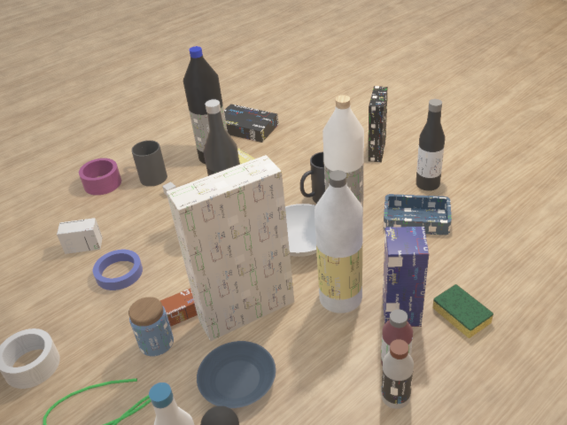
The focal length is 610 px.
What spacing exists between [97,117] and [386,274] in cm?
115.0

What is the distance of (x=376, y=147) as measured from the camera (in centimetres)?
157.1

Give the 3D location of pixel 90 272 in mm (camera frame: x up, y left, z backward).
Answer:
(-132, 423, -1369)

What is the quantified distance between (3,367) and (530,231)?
1.11m

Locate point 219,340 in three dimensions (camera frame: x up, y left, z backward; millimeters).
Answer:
(-248, 124, -1195)

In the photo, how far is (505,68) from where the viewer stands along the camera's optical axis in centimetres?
193.5

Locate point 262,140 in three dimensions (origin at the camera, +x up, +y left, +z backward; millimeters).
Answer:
(201, 57, -1709)

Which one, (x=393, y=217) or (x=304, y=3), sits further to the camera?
(x=304, y=3)

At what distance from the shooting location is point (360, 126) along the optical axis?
128.4cm

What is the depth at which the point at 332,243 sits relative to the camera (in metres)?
1.10

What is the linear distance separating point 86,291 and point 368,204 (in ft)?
2.19

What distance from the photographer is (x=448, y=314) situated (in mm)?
1170

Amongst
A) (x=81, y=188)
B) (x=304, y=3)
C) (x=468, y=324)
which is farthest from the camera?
(x=304, y=3)

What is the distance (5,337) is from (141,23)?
1527 mm

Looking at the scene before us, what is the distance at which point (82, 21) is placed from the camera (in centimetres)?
246.4

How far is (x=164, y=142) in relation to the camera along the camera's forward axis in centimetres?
174.6

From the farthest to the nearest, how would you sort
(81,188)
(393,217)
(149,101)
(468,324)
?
(149,101)
(81,188)
(393,217)
(468,324)

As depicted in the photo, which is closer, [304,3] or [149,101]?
[149,101]

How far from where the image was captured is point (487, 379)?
1.08 meters

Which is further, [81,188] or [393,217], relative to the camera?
[81,188]

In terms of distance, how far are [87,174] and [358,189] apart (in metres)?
0.72

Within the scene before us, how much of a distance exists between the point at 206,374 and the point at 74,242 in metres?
0.49

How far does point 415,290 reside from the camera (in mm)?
1114
